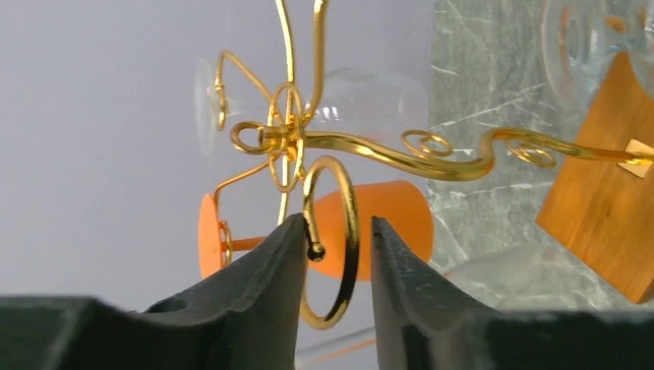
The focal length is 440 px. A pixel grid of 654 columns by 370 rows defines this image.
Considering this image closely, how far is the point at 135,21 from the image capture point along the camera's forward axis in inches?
19.45

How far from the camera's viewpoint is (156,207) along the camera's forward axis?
1.718ft

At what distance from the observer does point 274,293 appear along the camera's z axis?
97 millimetres

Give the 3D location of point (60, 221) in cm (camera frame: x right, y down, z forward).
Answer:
(-28.8, 3.9, 49.5)

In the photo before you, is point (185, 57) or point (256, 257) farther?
point (185, 57)

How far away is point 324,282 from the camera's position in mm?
612

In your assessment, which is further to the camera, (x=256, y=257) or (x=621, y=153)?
(x=621, y=153)

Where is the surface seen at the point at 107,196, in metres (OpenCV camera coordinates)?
(-0.244, 0.013, 0.506)

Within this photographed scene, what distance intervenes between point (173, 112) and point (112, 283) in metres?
0.207

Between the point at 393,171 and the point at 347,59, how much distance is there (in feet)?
0.564

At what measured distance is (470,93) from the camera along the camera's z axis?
1.840 ft

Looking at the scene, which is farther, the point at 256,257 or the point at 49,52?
the point at 49,52

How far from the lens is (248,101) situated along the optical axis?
0.549 m

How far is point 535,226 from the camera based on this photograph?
0.464 metres

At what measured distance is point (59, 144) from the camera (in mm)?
485

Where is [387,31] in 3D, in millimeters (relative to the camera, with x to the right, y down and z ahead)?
(86, -220, 615)

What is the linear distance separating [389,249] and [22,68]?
0.503 m

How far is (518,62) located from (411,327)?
500mm

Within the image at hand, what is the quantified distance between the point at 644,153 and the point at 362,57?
0.371 m

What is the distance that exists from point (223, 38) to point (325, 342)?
1.390ft

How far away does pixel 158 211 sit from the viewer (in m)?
0.525

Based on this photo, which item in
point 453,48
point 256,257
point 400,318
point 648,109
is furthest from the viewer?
point 453,48

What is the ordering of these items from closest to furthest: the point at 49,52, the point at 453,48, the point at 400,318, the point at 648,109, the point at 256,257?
the point at 400,318 < the point at 256,257 < the point at 648,109 < the point at 49,52 < the point at 453,48
